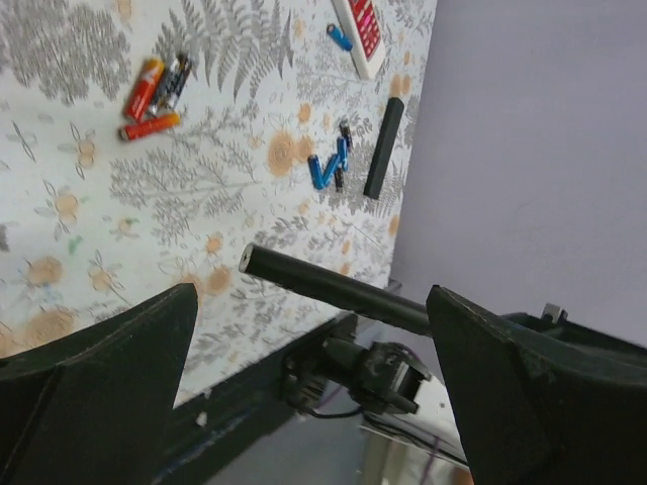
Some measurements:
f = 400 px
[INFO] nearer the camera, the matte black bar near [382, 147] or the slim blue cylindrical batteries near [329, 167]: the slim blue cylindrical batteries
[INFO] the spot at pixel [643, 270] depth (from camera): 59.1 cm
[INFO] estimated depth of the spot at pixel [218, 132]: 33.1 cm
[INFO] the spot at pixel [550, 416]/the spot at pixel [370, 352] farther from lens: the spot at pixel [370, 352]
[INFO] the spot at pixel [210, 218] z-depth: 34.7 cm
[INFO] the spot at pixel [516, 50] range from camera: 63.8 cm
